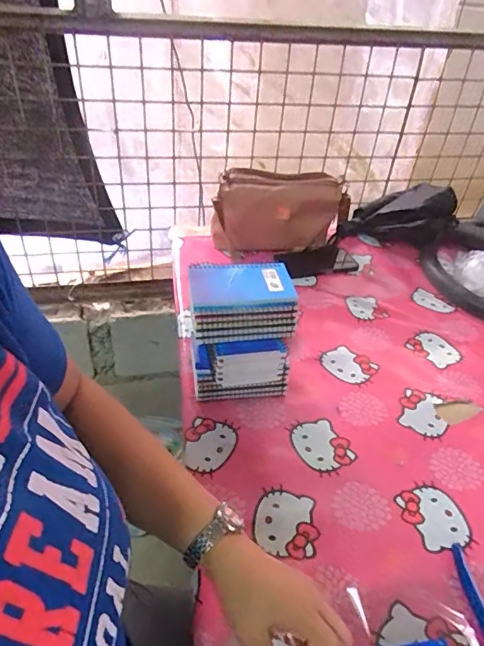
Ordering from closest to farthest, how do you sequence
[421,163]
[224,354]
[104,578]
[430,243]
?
[104,578]
[224,354]
[430,243]
[421,163]

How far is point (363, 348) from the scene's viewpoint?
771mm

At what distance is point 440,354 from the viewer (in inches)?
30.71

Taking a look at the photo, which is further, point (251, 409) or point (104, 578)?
point (251, 409)

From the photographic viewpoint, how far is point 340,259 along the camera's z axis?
1.008 meters

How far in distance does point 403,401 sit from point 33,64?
3.045ft

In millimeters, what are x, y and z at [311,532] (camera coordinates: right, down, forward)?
(78, 236, 527)

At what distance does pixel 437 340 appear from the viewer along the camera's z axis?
0.800 meters

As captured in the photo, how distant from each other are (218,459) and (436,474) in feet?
0.918

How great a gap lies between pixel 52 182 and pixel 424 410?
853mm

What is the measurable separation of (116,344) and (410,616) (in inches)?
34.74

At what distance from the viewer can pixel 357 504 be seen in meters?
0.559

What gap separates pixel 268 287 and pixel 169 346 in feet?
2.067

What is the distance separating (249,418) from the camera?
647 mm

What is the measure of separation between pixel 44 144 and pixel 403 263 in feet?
2.593

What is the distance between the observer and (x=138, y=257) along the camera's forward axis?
1094mm

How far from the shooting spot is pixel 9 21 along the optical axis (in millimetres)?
766

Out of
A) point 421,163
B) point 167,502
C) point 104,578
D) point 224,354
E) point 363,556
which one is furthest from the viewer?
point 421,163

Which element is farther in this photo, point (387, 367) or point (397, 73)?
point (397, 73)

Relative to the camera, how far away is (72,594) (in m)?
0.233

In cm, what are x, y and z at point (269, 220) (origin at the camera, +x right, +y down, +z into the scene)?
(5.4, -20.2, 92.4)

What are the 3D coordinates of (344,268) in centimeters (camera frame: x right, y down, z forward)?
(21.4, -11.3, 98.0)

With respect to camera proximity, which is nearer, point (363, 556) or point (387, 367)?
point (363, 556)
